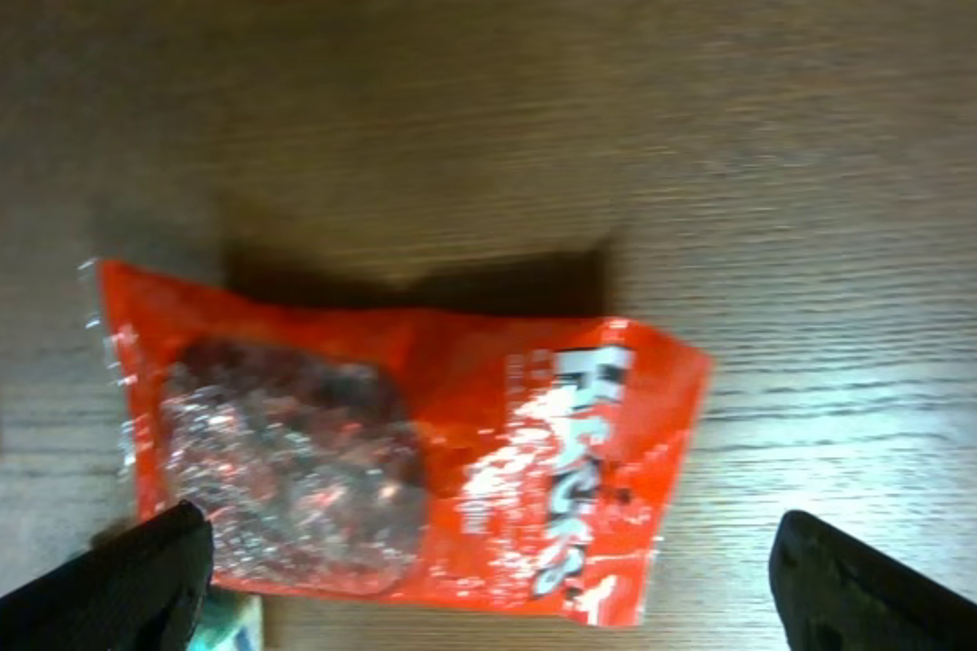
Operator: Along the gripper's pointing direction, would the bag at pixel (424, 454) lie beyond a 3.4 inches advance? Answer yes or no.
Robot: No
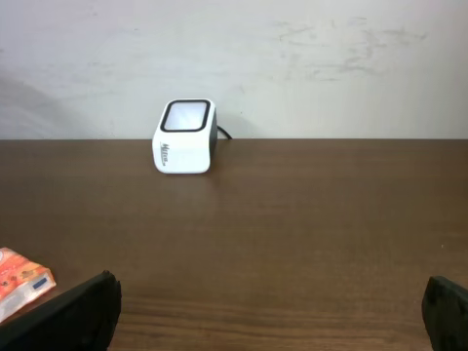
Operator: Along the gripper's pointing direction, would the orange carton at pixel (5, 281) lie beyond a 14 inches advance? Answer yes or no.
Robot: No
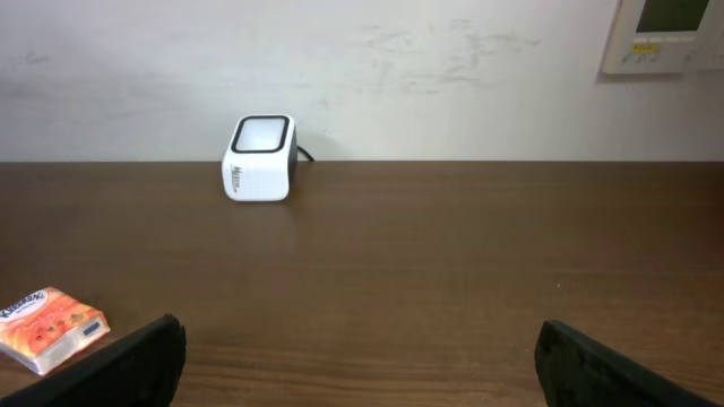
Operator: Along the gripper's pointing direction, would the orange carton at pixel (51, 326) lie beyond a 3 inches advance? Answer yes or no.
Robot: Yes
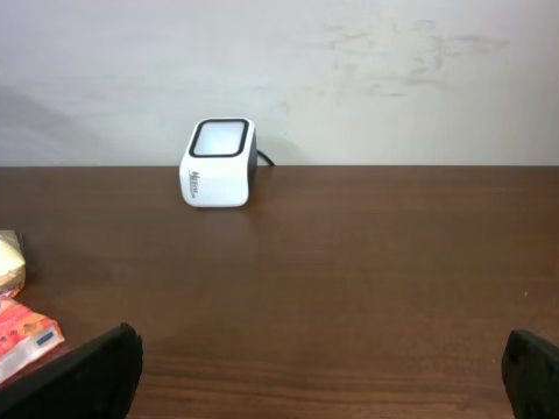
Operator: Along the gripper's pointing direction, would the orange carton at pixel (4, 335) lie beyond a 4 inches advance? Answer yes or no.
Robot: Yes
